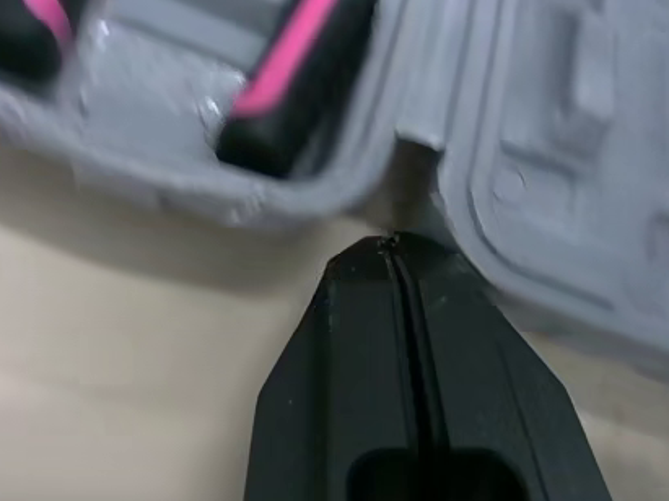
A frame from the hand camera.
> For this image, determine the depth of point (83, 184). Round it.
4 inches
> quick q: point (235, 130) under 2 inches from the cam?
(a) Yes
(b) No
(b)
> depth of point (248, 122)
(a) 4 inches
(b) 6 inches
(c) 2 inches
(a)
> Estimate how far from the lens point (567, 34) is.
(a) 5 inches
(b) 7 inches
(a)
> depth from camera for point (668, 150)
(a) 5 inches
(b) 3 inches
(a)
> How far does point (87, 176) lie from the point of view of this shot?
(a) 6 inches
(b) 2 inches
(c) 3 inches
(c)
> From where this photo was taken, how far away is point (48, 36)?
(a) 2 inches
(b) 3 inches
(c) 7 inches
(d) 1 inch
(b)
